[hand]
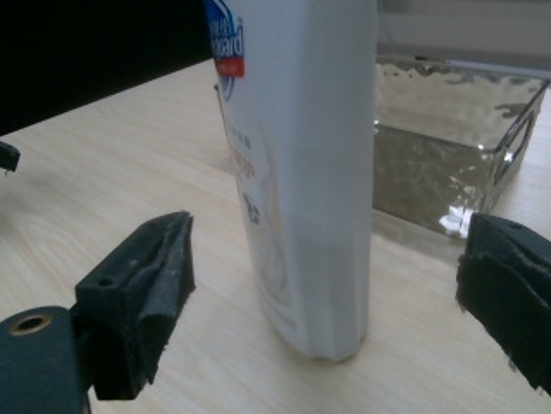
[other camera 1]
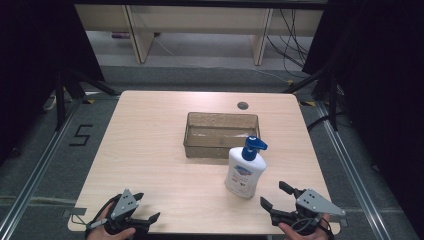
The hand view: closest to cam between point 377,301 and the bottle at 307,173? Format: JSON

{"answer": "bottle at 307,173"}

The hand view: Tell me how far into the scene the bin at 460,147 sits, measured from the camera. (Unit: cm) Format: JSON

{"answer_cm": 22.8}

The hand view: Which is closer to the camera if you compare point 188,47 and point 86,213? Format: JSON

{"answer": "point 86,213"}

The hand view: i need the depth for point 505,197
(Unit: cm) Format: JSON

{"answer_cm": 30.6}

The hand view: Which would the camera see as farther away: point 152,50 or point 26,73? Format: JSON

{"answer": "point 152,50"}

